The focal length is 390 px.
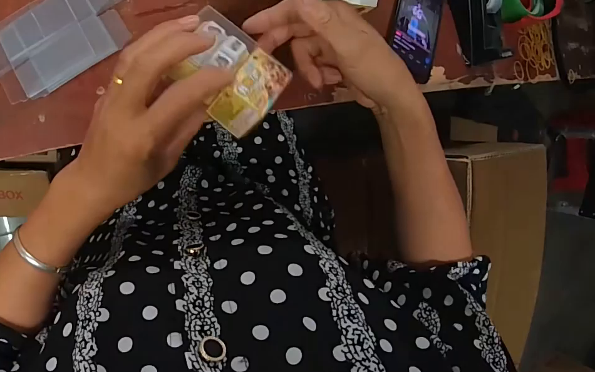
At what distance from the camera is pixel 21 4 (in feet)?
0.999

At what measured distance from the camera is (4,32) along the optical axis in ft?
0.981

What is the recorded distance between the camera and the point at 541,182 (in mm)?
584

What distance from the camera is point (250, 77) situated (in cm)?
26.9

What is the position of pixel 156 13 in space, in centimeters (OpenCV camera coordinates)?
(-14.4, -18.8, 36.8)

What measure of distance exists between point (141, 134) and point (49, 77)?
19.7 cm

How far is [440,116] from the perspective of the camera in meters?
1.223

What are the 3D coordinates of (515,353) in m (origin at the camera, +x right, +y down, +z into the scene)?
(0.470, 0.327, 0.647)

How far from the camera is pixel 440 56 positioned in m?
0.516

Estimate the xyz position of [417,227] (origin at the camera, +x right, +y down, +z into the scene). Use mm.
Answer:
(122, 41, 375)

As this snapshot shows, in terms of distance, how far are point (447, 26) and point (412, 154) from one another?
0.297 m

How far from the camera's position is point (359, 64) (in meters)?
0.281

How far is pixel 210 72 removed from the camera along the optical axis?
9.45 inches

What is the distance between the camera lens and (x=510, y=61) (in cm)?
56.7

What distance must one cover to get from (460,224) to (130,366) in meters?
0.318
